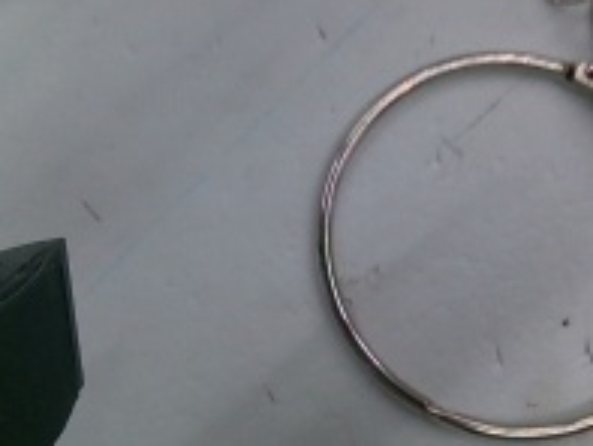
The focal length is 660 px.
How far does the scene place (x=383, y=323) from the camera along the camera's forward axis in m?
0.145

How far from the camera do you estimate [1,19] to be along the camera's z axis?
14.9 cm

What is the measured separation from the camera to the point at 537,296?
0.146 meters

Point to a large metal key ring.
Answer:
(516, 245)

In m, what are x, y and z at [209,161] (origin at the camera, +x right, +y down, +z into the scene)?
(-0.019, -0.014, 0.147)

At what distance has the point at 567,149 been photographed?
0.485ft

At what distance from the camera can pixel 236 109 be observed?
0.485ft

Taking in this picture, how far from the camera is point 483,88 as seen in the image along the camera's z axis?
14.9cm

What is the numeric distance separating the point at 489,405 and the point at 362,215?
0.168 ft

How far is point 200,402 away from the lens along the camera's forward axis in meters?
0.144

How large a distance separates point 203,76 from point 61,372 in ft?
0.262

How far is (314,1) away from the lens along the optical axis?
0.150 meters

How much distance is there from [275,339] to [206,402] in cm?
2.0

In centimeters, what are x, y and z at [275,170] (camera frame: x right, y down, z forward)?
(-0.5, -1.2, 14.7)
